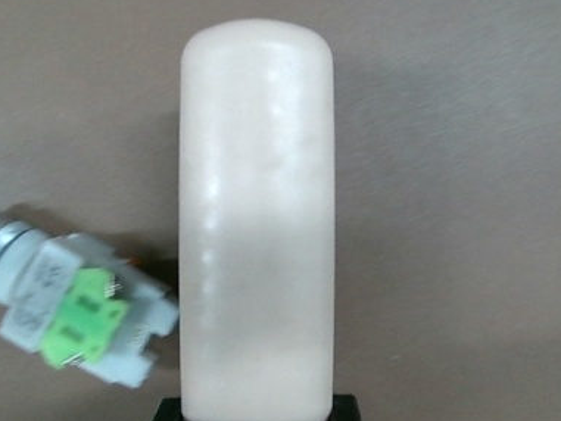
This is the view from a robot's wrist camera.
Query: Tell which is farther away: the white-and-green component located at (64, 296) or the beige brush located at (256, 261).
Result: white-and-green component
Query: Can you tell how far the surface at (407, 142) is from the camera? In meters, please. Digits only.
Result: 0.204
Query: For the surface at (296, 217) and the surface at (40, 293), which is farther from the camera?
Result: surface at (40, 293)
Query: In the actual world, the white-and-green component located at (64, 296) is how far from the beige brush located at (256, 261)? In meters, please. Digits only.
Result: 0.091
